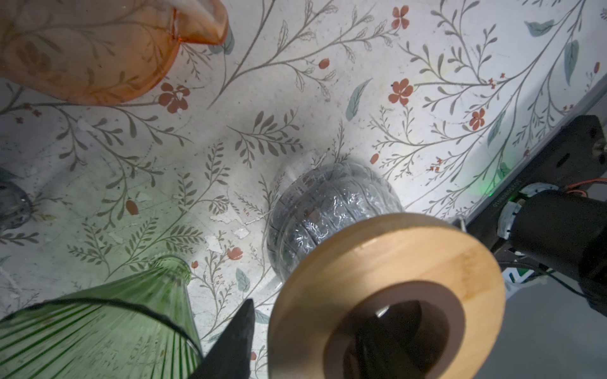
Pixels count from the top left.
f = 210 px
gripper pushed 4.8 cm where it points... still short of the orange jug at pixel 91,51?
Yes.

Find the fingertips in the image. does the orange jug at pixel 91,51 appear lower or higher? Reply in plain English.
The orange jug at pixel 91,51 is higher in the image.

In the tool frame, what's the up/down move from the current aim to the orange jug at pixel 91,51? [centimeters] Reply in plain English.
It's 10.0 cm up.

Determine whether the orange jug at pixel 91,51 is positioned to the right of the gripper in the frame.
No.

